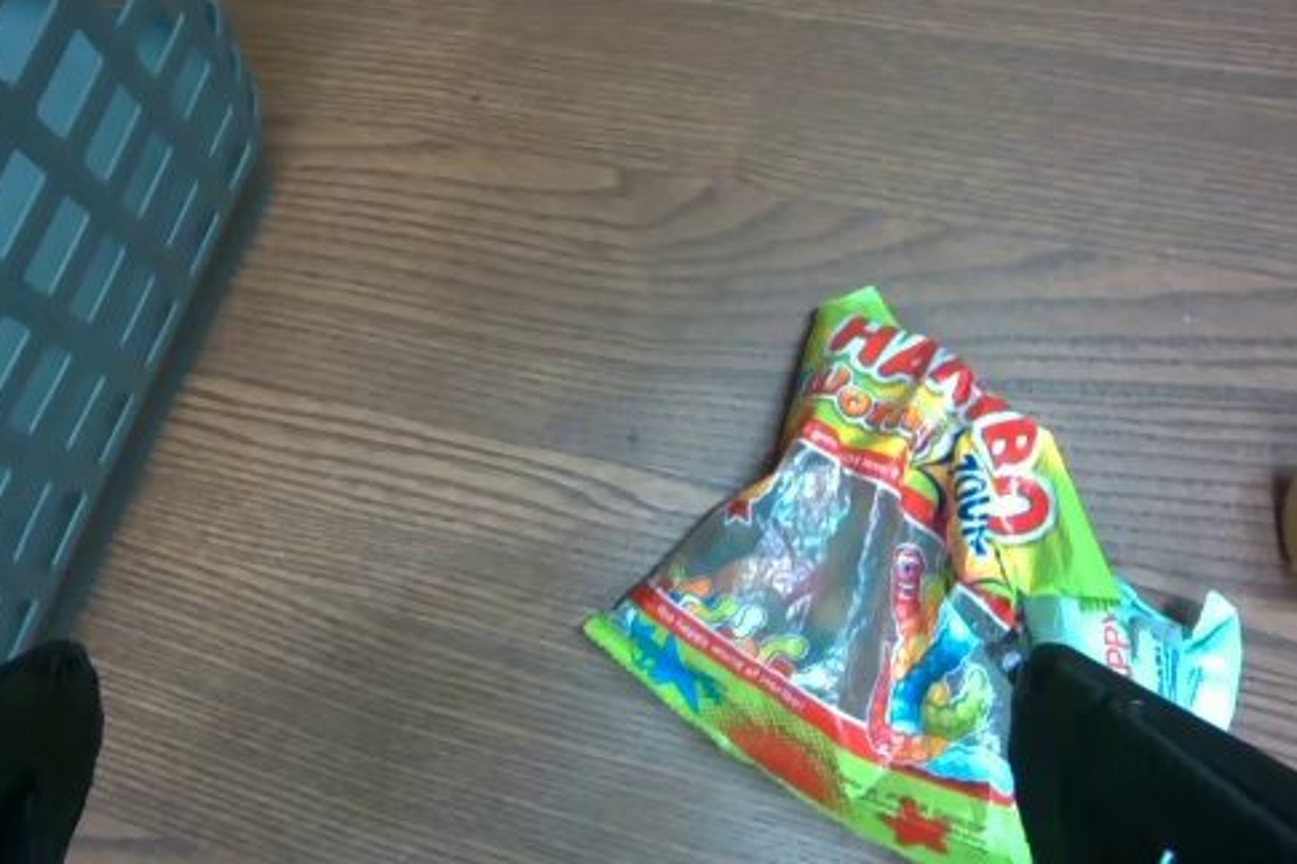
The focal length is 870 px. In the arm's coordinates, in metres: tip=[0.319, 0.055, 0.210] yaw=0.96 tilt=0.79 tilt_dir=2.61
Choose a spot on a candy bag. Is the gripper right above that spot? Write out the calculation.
Candy bag: pixel (816, 627)
Spot straight below the gripper: (590, 690)
Offset right in the picture ≈ 0.071 m
Offset up in the picture ≈ 0.019 m
Picture right, in the arm's axes = (cos(yaw), sin(yaw)) = (cos(0.96), sin(0.96)) = (0.574, 0.819)
Picture up, in the arm's axes = (-sin(yaw), cos(yaw)) = (-0.819, 0.574)
Move = offset right × picture right + offset up × picture up = 0.071 × (0.574, 0.819) + 0.019 × (-0.819, 0.574) = (0.025, 0.069) m
New position = tip + move = (0.319, 0.055) + (0.025, 0.069) = (0.344, 0.124) m
Distance to move = √(0.025² + 0.069²) = 0.073 m
Lined up (within 0.02 m)? 0.073 ≥ 0.02, so no
